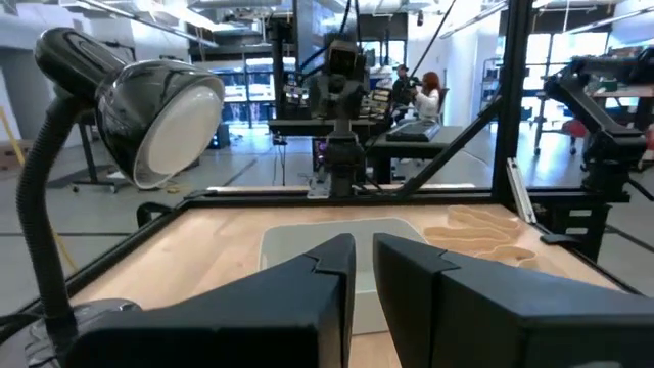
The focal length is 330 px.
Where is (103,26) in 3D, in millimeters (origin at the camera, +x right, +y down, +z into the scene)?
(-3036, -2167, 4397)

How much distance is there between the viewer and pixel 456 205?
28.27 inches

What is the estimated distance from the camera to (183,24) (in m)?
4.536

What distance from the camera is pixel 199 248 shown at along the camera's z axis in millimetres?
574

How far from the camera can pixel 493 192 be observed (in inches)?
29.38

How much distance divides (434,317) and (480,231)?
23.46 inches

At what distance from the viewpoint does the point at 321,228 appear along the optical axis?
17.99 inches

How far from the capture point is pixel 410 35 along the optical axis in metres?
3.964

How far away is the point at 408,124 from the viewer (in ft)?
4.856

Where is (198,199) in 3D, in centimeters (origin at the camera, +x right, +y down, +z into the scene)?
(-31.2, 3.0, 78.9)

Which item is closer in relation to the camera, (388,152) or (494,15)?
(388,152)

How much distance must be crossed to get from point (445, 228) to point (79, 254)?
2784 millimetres

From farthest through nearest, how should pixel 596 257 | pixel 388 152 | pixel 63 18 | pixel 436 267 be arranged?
pixel 63 18 → pixel 388 152 → pixel 596 257 → pixel 436 267

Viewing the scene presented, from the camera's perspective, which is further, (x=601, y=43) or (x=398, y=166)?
(x=601, y=43)

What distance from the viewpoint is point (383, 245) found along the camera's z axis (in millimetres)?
92

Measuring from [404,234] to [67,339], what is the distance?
1.269ft

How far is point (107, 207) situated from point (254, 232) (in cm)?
354.5

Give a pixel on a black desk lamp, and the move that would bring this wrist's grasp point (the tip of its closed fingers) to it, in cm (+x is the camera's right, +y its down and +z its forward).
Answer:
[165, 113], offset (-14.8, -8.0, 16.6)
